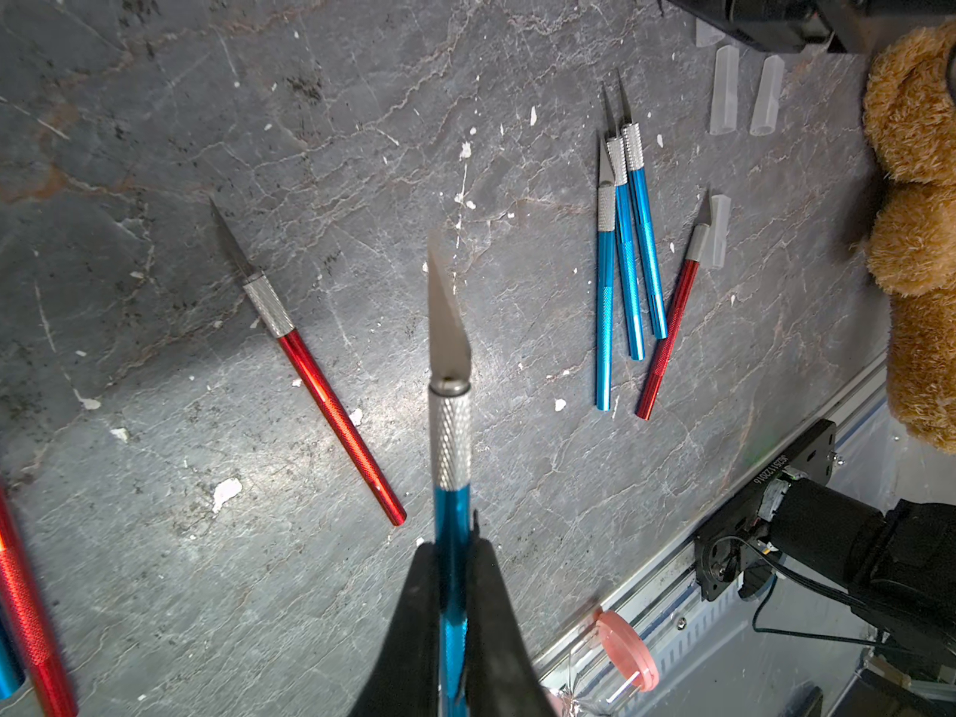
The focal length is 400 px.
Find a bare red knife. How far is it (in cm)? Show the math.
Location: (327, 397)
Edge pixels: (211, 210), (399, 526)
Span in pixels = √((399 - 211)² + (526 - 210)²) = 368 px
Actual span ≈ 13.5 cm
Distance from the camera = focal length × actual span / span in pixels = 400 × 13.5 / 368 = 14.7 cm
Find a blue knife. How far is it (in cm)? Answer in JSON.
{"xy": [450, 434], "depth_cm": 7.1}
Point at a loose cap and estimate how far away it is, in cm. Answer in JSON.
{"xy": [720, 230], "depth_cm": 23.8}
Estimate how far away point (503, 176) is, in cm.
17.3
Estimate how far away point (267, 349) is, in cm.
14.4
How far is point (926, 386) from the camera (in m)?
0.326
